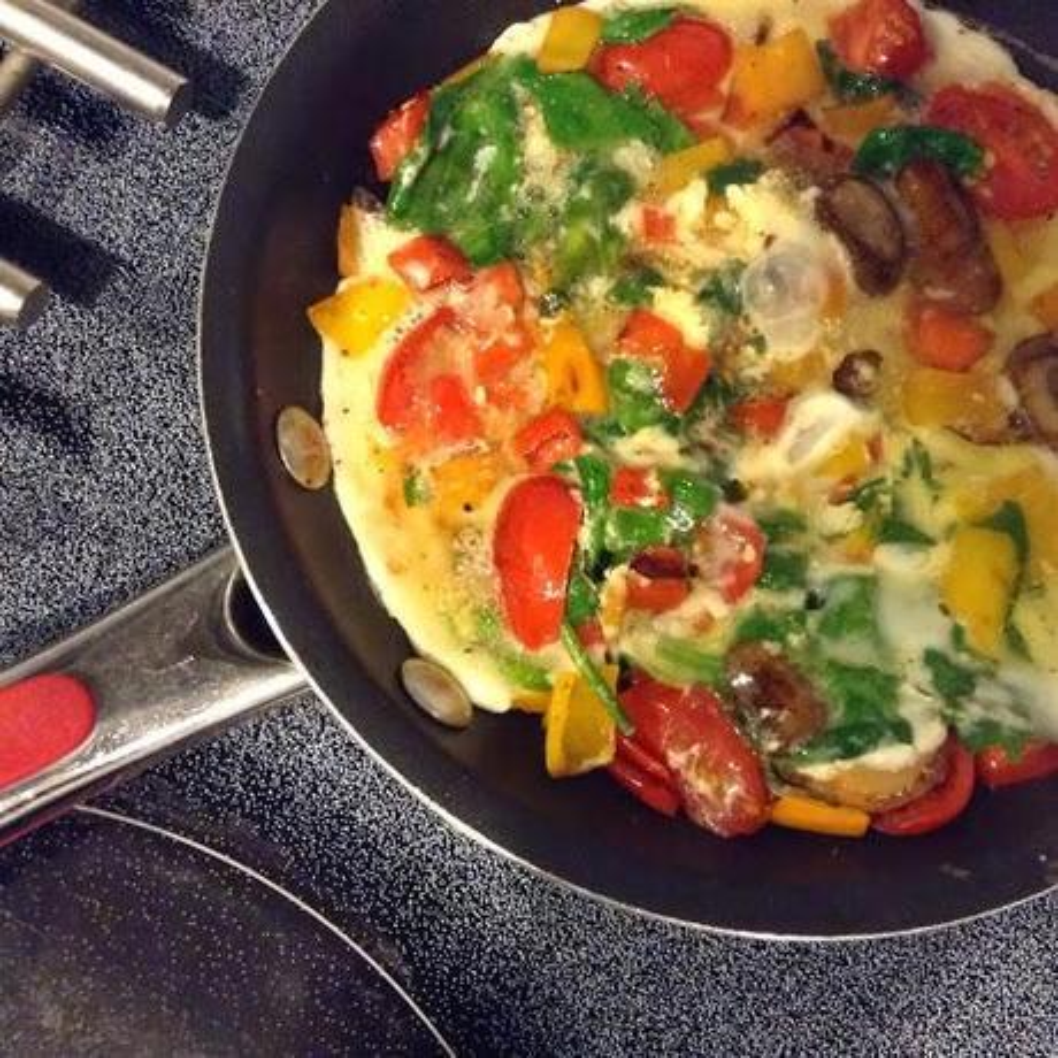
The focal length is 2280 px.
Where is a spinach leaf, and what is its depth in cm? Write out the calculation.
Position in the image: (465, 169)
Endpoints: (451, 240), (488, 65)
Apparent size = sqrt((488 - 451)**2 + (240 - 65)**2) = 179 px
True size ~ 4.0 cm
Distance = focal length * true size / apparent size = 2280 * 4.0 / 179 = 50.9 cm
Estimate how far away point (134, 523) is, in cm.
54.1
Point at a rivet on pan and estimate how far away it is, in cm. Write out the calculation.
Position in the image: (302, 447)
Endpoints: (288, 405), (318, 486)
Apparent size = sqrt((318 - 288)**2 + (486 - 405)**2) = 86 px
True size ~ 1.9 cm
Distance = focal length * true size / apparent size = 2280 * 1.9 / 86 = 50.4 cm
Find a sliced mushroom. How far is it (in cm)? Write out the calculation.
Position in the image: (948, 240)
Endpoints: (916, 162), (976, 311)
Apparent size = sqrt((976 - 916)**2 + (311 - 162)**2) = 161 px
True size ~ 3.6 cm
Distance = focal length * true size / apparent size = 2280 * 3.6 / 161 = 51.0 cm
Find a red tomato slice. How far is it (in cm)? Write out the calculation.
Position in the image: (534, 557)
Endpoints: (530, 649), (543, 474)
Apparent size = sqrt((543 - 530)**2 + (649 - 474)**2) = 175 px
True size ~ 3.8 cm
Distance = focal length * true size / apparent size = 2280 * 3.8 / 175 = 49.5 cm
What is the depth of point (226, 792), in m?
0.53
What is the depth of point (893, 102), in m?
0.53
